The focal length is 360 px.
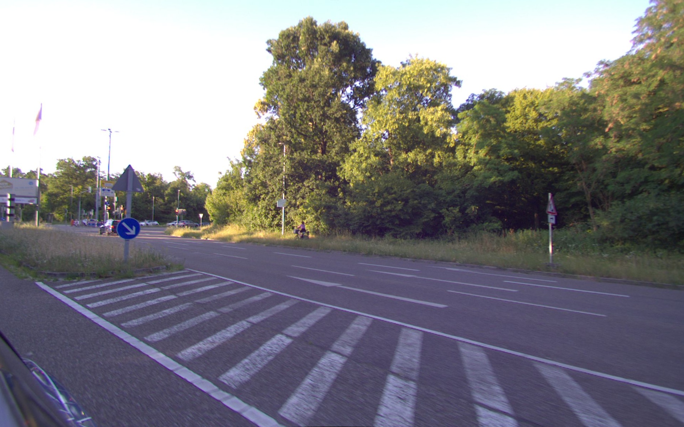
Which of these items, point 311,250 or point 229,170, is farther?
point 229,170

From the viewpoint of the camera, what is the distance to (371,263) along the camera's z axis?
15955 millimetres

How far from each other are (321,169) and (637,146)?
75.0 ft

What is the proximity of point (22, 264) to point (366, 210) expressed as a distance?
19937 millimetres

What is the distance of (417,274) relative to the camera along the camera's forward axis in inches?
472

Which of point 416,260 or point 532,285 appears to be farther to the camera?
point 416,260

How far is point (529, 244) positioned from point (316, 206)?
15.6 metres

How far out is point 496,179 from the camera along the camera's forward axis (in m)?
24.2

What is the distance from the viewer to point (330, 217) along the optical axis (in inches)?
1164

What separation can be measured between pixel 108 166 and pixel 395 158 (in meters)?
44.8

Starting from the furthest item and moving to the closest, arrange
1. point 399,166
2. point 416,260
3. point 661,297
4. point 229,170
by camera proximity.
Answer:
point 229,170
point 399,166
point 416,260
point 661,297

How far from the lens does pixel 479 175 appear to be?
25604 millimetres

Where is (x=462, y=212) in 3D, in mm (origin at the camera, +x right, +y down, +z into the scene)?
(9595, 18, 27051)

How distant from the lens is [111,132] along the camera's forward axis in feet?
175

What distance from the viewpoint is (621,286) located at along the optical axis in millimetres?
10902

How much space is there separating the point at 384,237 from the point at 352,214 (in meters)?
3.28

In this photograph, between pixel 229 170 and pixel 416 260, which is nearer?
pixel 416 260

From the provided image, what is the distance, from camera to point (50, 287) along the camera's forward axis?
7.78 m

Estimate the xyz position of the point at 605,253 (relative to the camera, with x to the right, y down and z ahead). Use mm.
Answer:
(12476, 1851, 16469)

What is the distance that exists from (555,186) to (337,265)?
73.1 ft

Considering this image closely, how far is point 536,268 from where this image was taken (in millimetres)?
13559

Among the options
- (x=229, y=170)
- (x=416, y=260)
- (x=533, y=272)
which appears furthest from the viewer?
(x=229, y=170)

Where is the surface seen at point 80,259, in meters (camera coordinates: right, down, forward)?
(-7.01, 1.25, 9.73)
